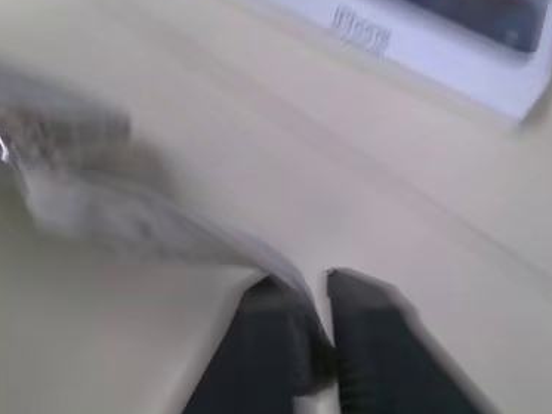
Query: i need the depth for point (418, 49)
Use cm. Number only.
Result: 29.5
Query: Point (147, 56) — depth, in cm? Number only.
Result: 26.9
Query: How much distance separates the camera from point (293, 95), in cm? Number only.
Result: 27.8
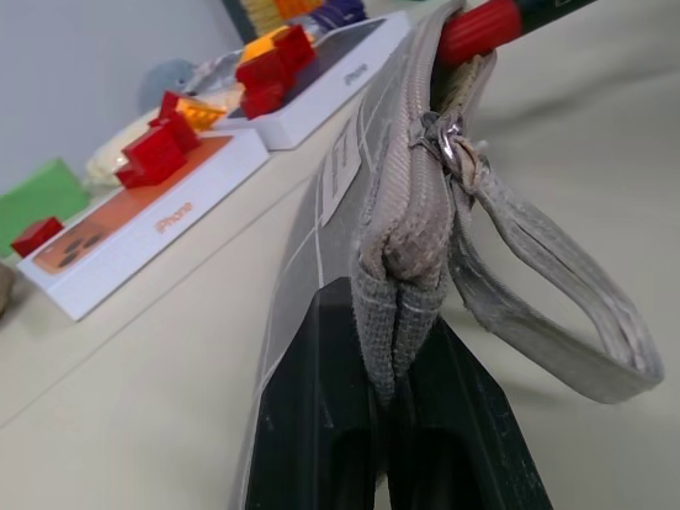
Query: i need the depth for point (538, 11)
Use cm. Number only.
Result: 17.7
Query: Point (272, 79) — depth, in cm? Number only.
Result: 38.2
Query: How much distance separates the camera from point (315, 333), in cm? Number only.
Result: 6.9
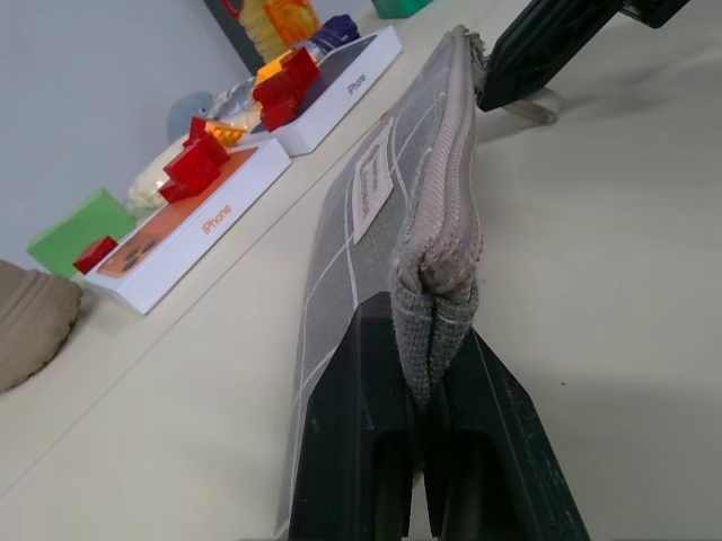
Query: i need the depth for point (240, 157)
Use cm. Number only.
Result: 39.2
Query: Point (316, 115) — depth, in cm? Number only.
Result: 38.9
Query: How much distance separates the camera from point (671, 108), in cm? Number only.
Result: 18.0
